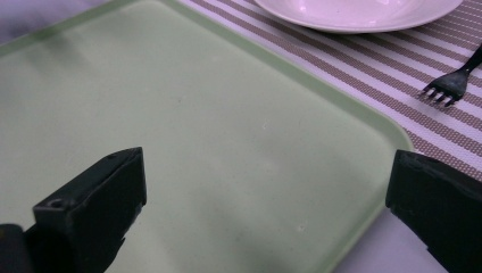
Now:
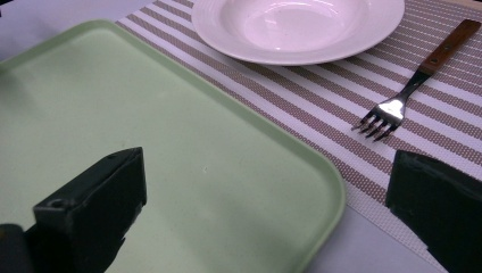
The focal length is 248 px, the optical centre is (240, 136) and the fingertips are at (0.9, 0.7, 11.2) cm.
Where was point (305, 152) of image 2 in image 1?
[367, 115]
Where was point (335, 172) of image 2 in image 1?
[404, 134]
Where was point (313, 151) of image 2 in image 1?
[377, 113]
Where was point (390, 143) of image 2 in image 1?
[452, 114]
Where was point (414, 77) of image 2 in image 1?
[473, 57]
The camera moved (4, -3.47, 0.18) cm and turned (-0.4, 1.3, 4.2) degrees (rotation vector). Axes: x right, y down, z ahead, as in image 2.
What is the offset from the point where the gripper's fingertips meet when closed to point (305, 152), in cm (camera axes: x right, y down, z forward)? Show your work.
In image 1: (367, 115)
Lens distortion: small
With the camera's turn undone = (367, 115) rotated by (0.4, -1.3, -4.2) degrees = (358, 105)
Shift in x = 358 - 305 = 53 px
Pixels from centre = 358 - 240 = 118 px
Depth = (focal length * move right - pixels from centre * move ahead) / shift = (248 * 4 - 118 * 0.18) / 53 = (992 - 21.24) / 53 = 970.76 / 53 = 18.3 cm
Right of the camera = (x - centre x) * depth / focal length = (305 - 240) * 18.3 / 248 = 4.8 cm
Down from the camera = (y - centre y) * depth / focal length = (152 - 136) * 18.3 / 248 = 1.2 cm
Offset = (right, down, depth) - fingertips = (4.8, 1.2, 18.3) - (0.9, 0.7, 11.2) = (3.9, 0.5, 7.1) cm
Between the fingers? no
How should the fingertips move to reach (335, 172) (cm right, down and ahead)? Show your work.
In image 1: (404, 134)
Lens distortion: small
With the camera's turn undone = (404, 134) rotated by (0.4, -1.3, -4.2) degrees = (395, 121)
Shift in x = 395 - 335 = 60 px
Pixels from centre = 395 - 240 = 155 px
Depth = (focal length * move right - pixels from centre * move ahead) / shift = (248 * 4 - 155 * 0.18) / 60 = (992 - 27.9) / 60 = 964.1 / 60 = 16.1 cm
Right of the camera = (x - centre x) * depth / focal length = (335 - 240) * 16.1 / 248 = 6.2 cm
Down from the camera = (y - centre y) * depth / focal length = (172 - 136) * 16.1 / 248 = 2.3 cm
Offset = (right, down, depth) - fingertips = (6.2, 2.3, 16.1) - (0.9, 0.7, 11.2) = (5.3, 1.6, 4.9) cm
Between the fingers? no
